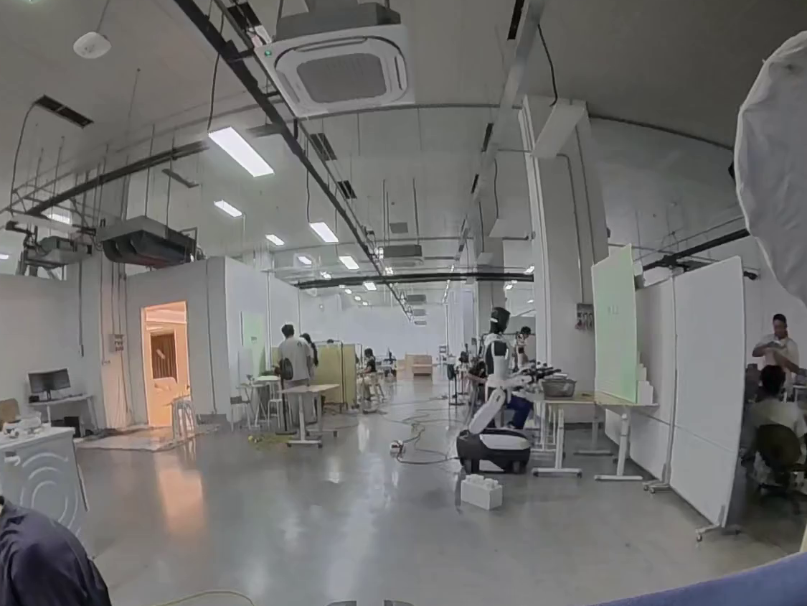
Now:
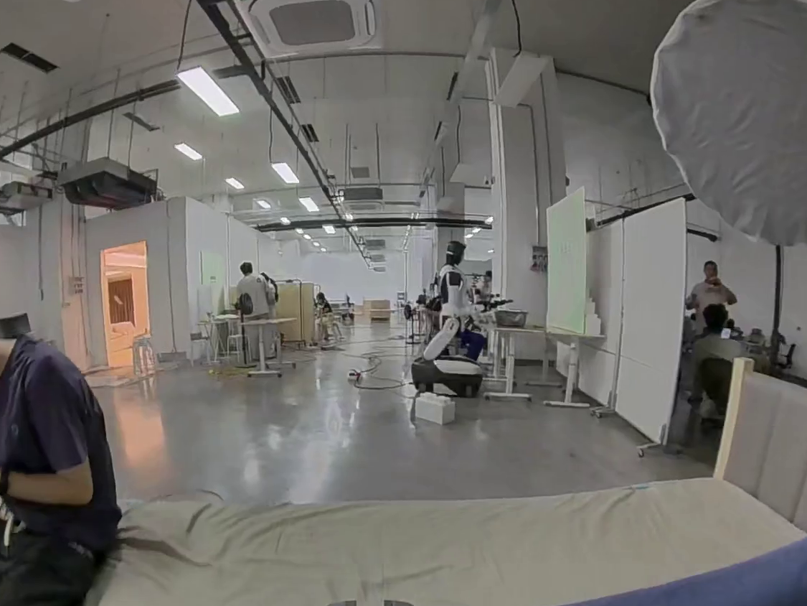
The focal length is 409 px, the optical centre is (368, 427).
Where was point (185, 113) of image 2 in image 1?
[220, 172]
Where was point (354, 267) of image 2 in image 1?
[395, 321]
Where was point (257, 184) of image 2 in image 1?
[297, 241]
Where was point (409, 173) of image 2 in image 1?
[447, 227]
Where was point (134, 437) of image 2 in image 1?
[174, 505]
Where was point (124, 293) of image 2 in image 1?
[166, 347]
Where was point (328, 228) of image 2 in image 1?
[368, 284]
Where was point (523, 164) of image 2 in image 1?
[563, 216]
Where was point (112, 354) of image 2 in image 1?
[153, 412]
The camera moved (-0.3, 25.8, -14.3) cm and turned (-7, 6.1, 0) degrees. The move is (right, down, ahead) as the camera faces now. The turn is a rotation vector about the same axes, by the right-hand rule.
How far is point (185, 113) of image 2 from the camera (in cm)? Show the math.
In image 1: (220, 172)
Lens distortion: too large to triangulate
Depth ≈ 477.9 cm
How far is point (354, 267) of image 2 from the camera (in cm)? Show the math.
In image 1: (395, 321)
Lens distortion: small
Corrected for the turn = (395, 321) rotated by (7, -6.1, 0) degrees = (352, 266)
Parallax in x = 352 − 354 = -2 px, too small to triangulate
Depth ≈ 663.7 cm
